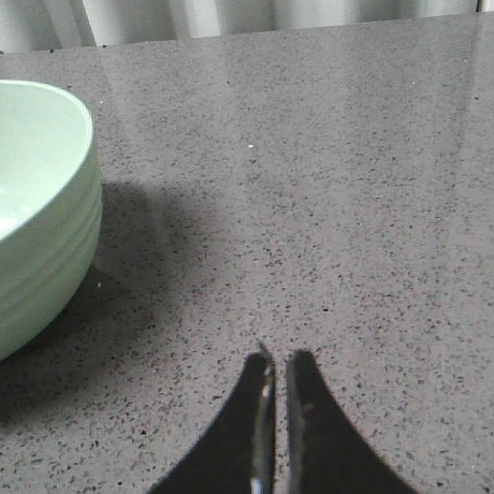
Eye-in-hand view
| the bowl at pixel (15, 201) left or right of hand | left |
| jaw tips to the bowl at pixel (15, 201) forward along the tool axis (metres) | 0.232 |
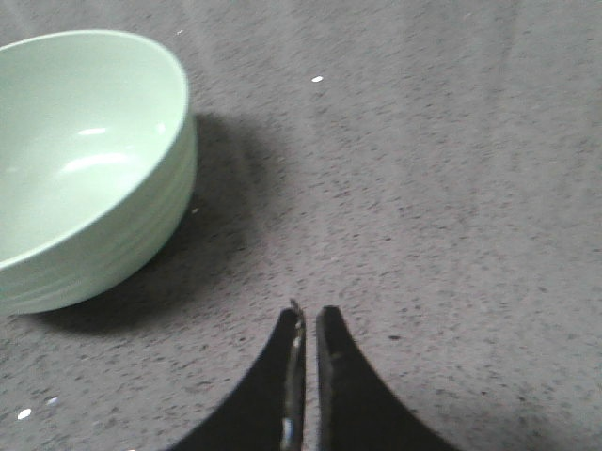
| the bowl at pixel (99, 141) left or right of hand | left |
| jaw tips to the bowl at pixel (99, 141) forward along the tool axis (metres) | 0.247 |
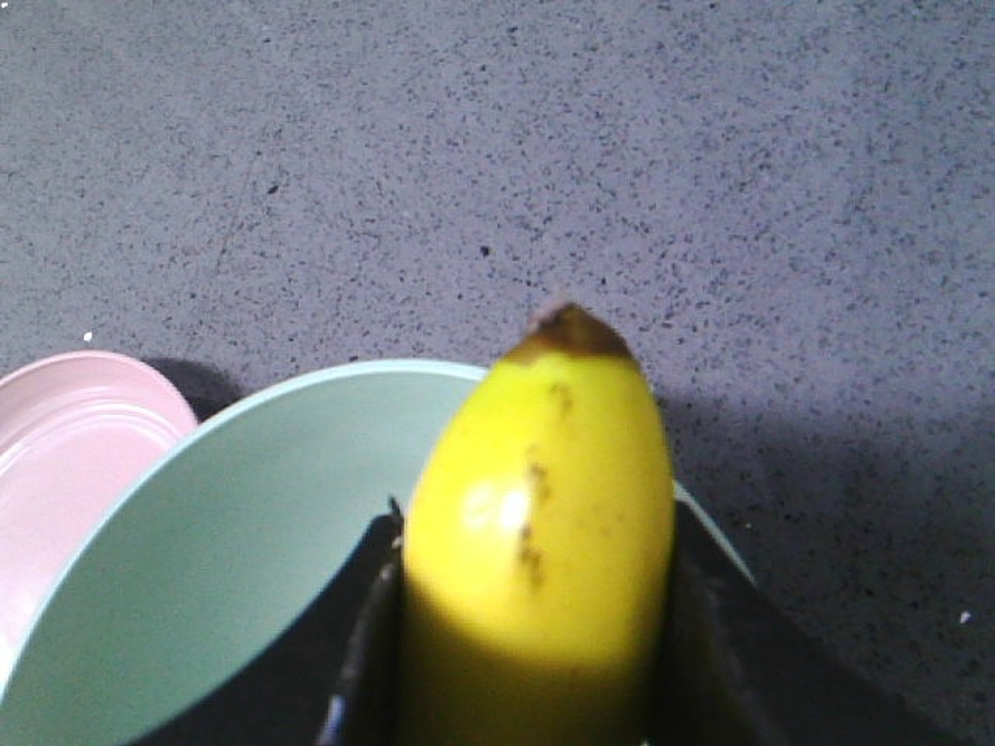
| the plate at pixel (87, 418) left or right of hand | left |
| jaw tips to the plate at pixel (87, 418) forward along the tool axis (metres) | 0.220 |
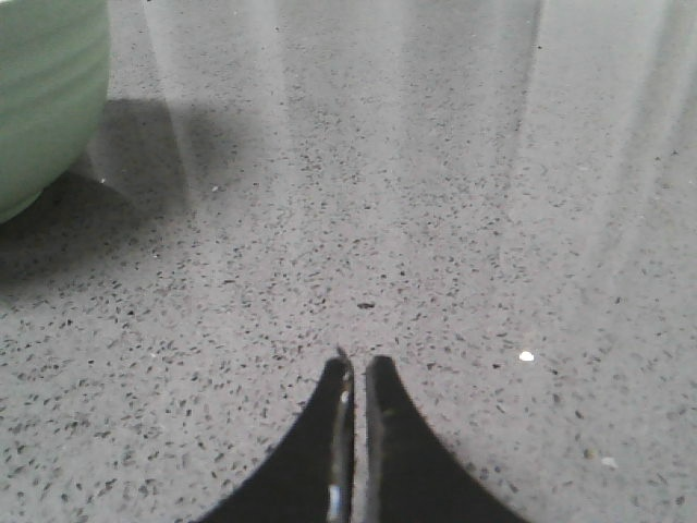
| the bowl at pixel (54, 40) left or right of hand | left |
| jaw tips to the bowl at pixel (54, 40) forward along the tool axis (metres) | 0.106 |
